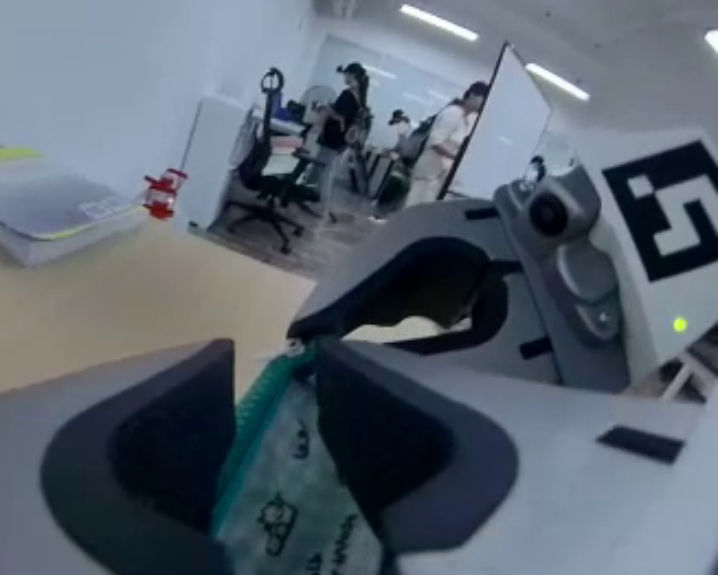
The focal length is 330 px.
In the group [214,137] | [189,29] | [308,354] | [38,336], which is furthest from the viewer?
[214,137]

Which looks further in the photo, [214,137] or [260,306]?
[214,137]

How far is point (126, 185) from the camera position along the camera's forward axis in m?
1.217

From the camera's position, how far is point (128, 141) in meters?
1.063

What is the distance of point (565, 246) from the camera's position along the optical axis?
0.134m

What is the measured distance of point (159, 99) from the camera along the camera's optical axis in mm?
1135

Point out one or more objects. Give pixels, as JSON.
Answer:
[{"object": "pouch", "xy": [310, 556]}]

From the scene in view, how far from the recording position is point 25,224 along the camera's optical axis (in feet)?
0.701

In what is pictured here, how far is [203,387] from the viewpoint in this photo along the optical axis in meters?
0.092

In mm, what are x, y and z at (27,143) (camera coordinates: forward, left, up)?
(550, 886, 331)

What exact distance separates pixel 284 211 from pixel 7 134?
239.0 centimetres

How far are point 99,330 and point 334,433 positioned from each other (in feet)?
0.705

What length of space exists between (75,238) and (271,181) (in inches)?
75.08

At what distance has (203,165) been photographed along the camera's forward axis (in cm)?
180.8

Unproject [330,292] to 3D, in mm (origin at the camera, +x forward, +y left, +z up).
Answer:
(150, 12, -3)

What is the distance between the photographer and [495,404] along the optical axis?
80 millimetres

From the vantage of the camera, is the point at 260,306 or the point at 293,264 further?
the point at 293,264

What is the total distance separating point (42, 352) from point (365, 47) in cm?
495.8
